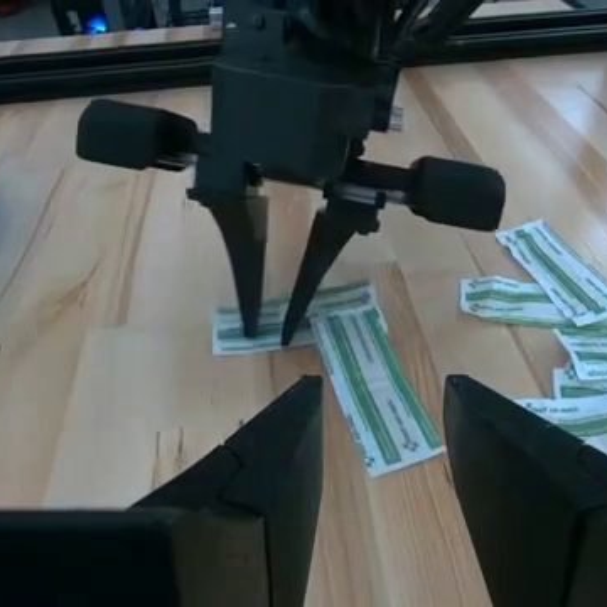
<question>Give me the fingertip distance to the long pale-green strip located at [376, 331].</question>
<answer>17.2 centimetres</answer>
